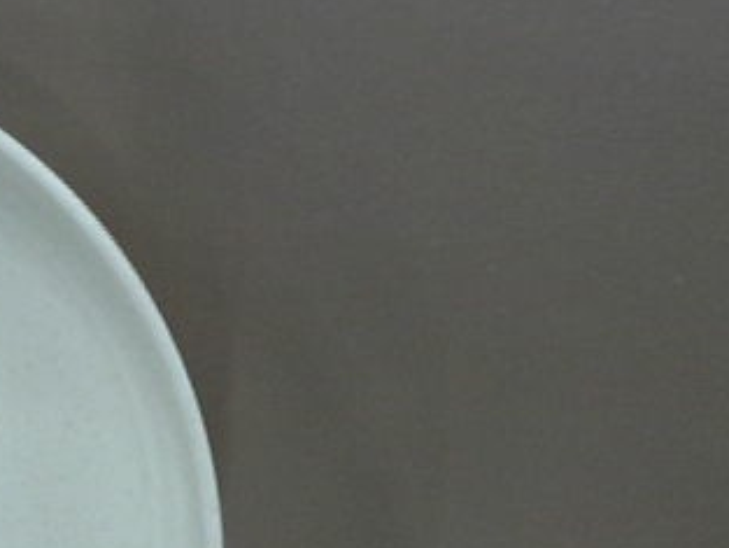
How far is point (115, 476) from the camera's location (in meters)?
0.227

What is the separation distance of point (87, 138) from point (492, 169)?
86 millimetres

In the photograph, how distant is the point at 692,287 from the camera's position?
0.218 m

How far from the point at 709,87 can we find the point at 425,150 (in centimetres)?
5.7

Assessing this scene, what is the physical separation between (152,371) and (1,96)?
0.070 meters

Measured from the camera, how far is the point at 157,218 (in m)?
0.227

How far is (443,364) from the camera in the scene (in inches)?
8.83

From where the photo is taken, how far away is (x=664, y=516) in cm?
22.4

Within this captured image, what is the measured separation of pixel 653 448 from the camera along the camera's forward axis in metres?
0.222

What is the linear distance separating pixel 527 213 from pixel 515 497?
0.190 feet

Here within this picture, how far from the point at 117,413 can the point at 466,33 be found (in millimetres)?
106

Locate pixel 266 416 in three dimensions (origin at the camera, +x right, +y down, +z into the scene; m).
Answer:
(-0.021, 0.030, 0.229)

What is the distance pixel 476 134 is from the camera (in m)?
0.218

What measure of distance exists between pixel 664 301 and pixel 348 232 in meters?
0.065

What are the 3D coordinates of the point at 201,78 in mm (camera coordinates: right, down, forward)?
(-34, -41, 222)

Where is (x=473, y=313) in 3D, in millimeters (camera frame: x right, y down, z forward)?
(22, 8, 223)

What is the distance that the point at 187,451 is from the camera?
0.209 meters

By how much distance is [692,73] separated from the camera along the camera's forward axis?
0.700 feet
